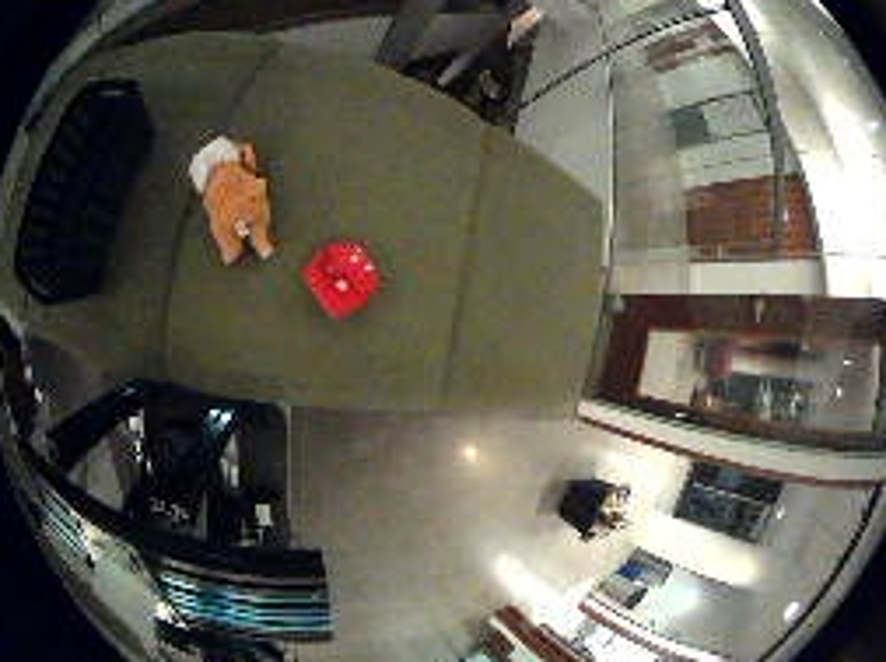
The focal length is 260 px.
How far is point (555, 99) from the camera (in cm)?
275.6
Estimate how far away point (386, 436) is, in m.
0.96
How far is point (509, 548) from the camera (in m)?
1.33
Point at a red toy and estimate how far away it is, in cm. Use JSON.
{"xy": [344, 281], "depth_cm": 39.9}
